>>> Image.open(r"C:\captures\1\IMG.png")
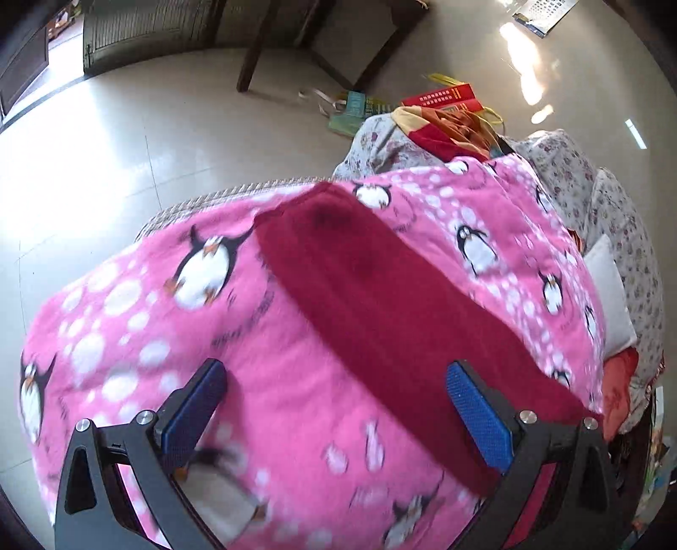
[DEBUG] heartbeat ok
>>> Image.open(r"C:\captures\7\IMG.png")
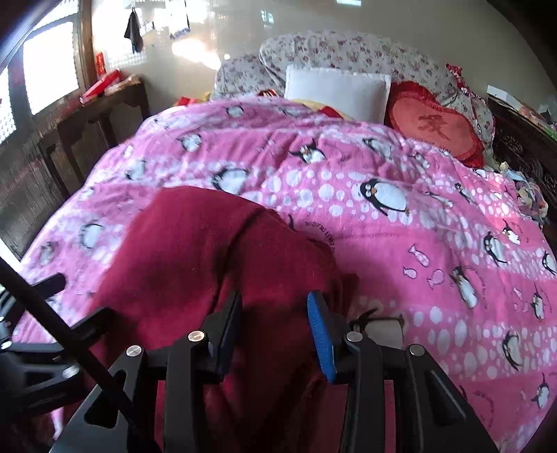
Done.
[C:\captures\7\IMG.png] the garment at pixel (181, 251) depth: 13.4 cm
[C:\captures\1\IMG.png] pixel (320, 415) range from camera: 10.2 cm
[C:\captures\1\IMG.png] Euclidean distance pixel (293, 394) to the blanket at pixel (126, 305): 9.4 cm
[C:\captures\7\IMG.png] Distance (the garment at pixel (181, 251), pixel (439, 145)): 76.4 cm
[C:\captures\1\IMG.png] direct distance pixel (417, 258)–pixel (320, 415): 11.6 cm
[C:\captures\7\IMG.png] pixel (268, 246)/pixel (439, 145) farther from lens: pixel (439, 145)
